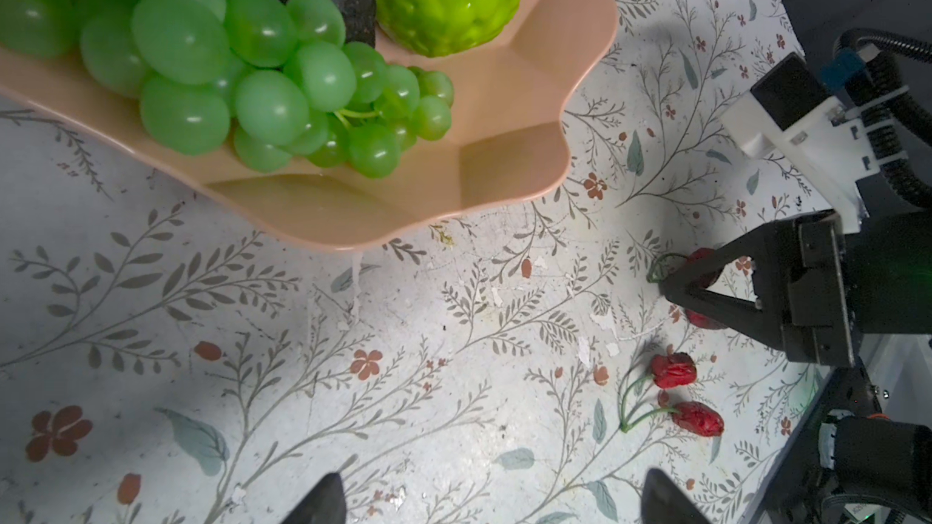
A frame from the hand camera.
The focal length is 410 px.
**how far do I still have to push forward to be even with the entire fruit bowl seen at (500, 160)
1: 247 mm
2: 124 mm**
2

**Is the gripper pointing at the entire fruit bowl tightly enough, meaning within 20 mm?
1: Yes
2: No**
2

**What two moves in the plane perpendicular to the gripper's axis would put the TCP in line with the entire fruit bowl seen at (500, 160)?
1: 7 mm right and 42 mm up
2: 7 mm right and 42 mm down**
1

